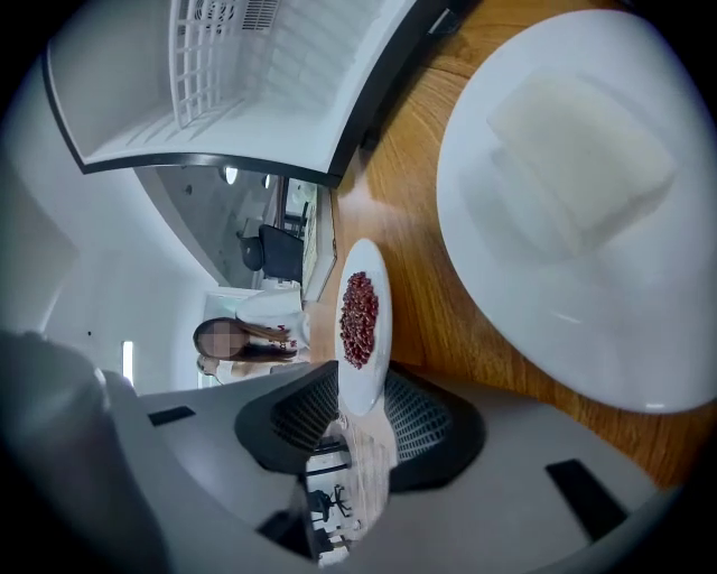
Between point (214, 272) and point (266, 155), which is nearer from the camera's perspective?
point (266, 155)

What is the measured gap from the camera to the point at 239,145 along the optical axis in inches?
5.53

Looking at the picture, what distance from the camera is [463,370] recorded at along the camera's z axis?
76 millimetres

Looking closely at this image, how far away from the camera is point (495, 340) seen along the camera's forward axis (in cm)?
6.3

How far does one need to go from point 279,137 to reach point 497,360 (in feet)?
0.864

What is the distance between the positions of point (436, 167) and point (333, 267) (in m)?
0.227

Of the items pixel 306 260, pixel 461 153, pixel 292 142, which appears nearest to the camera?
pixel 461 153

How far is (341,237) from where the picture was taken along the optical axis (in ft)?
0.878

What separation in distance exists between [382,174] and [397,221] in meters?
0.067

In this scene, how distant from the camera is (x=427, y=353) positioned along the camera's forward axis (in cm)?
10.0

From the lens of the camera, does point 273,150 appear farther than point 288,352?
No

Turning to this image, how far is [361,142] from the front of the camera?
176 mm

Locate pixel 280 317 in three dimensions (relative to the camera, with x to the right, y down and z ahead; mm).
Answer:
(-393, 178, 781)

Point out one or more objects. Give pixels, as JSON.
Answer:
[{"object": "pale block", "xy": [582, 156]}]

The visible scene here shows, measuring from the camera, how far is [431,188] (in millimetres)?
102

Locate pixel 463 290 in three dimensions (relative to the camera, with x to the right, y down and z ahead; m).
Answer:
(0.055, 0.005, 0.082)

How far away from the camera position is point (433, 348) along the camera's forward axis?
9.6cm
